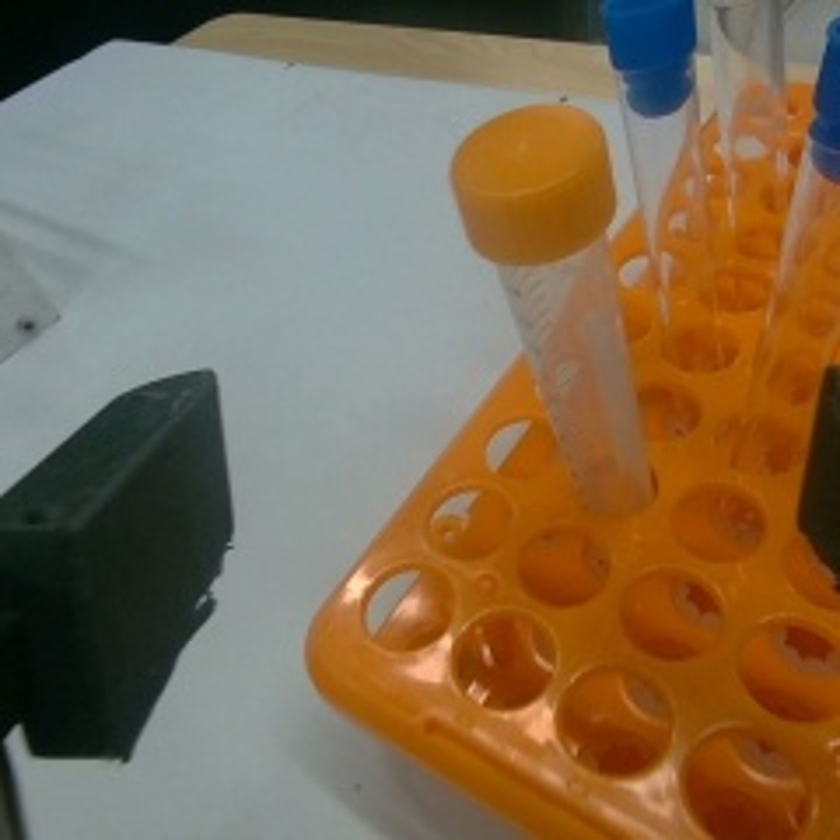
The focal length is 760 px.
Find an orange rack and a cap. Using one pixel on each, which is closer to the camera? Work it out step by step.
Orange rack: at (628, 670), depth ≈ 13.5 cm
Cap: at (530, 162), depth ≈ 9.7 cm
Compare the depths: 9.7 < 13.5
Answer: cap
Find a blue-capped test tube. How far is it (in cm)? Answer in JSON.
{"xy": [635, 50], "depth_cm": 13.6}
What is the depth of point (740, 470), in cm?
15.8
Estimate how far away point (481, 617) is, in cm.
14.6
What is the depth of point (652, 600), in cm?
14.4
